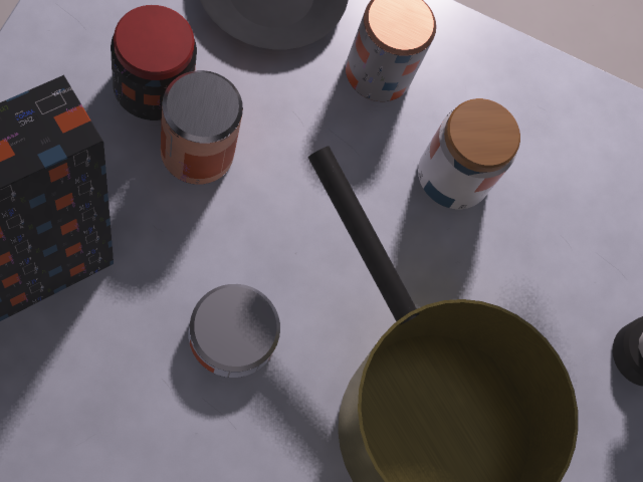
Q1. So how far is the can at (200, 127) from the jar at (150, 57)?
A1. approximately 8.8cm

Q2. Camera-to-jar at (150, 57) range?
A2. approximately 99.5cm

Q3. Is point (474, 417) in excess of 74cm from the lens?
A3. yep

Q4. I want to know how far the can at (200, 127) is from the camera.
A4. approximately 96.9cm

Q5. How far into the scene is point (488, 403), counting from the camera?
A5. approximately 103.7cm

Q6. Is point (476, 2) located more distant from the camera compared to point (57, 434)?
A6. yep

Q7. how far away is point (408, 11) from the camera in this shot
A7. approximately 104.5cm

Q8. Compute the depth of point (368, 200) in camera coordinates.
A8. approximately 109.2cm

